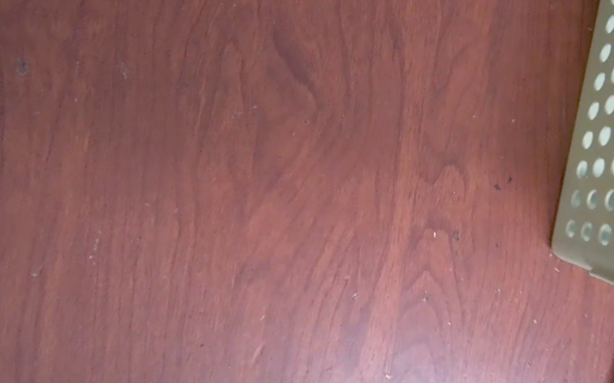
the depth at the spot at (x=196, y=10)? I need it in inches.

9.2

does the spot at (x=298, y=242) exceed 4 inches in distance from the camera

yes

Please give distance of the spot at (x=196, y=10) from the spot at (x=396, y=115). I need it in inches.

4.4

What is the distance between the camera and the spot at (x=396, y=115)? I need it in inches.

8.9

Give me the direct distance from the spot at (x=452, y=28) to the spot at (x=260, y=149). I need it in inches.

4.7

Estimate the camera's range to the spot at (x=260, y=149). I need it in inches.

9.1

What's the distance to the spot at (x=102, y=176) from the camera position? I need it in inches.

9.4

